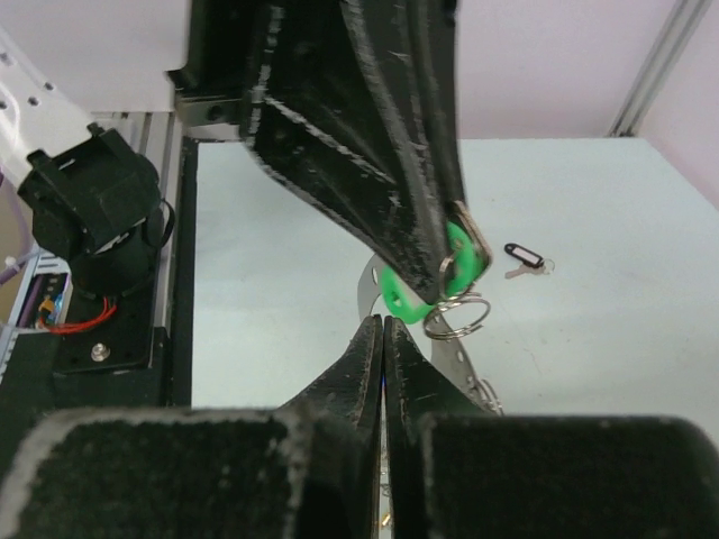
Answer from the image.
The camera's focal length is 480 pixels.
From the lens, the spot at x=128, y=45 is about 615 mm away.
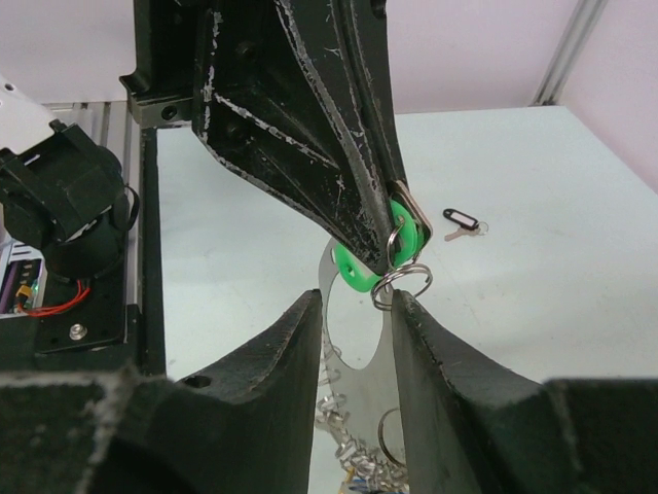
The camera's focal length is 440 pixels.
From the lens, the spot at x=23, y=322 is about 416 mm away.
